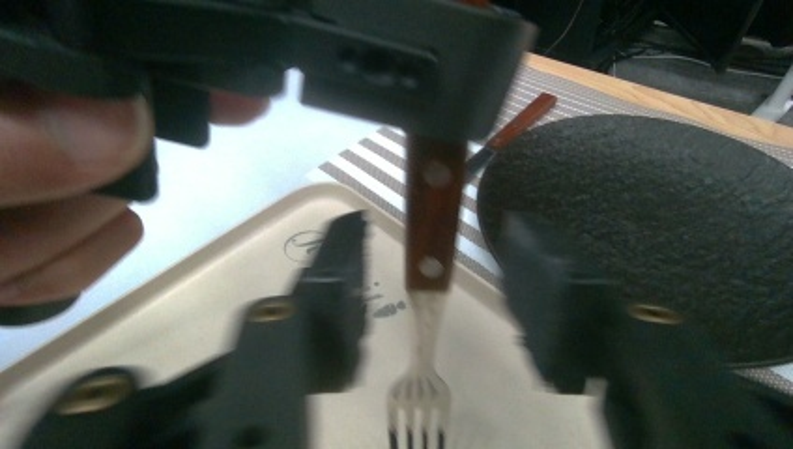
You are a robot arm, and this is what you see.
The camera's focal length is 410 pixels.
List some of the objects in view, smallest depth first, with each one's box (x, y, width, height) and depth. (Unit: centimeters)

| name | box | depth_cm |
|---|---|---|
| beige tray | [0, 183, 608, 266] | 25.3 |
| black round plate | [477, 116, 316, 249] | 25.9 |
| striped placemat | [309, 67, 484, 328] | 34.5 |

